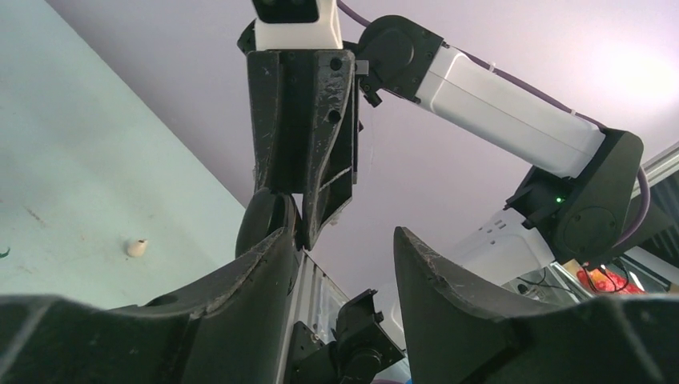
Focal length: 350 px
For this image, determine the depth of the surface at <531, 355>. Report lengths in centimeters. Number only.
5.0
For this image, determine the depth of the surface at <228, 142>. Report lengths in centimeters. Number only.
64.3
For this image, determine the depth of the surface at <388, 54>. Report lengths in centimeters. Number only.
28.2
For this image, determine the depth of the surface at <531, 138>. Report lengths in centimeters. Number only.
31.6
For this image, determine the depth of the surface at <163, 234>. Report lengths in centimeters. Number only.
41.6
For this image, determine the depth of the surface at <228, 277>. Report lengths in centimeters. Number only.
9.2
How far from the camera would you say the surface at <504, 59> is? Report lengths in centimeters. Number only.
56.7
Give an estimate of the distance between the surface at <531, 138> and the surface at <228, 142>. Report lengths in centimeters. Number only.
50.8
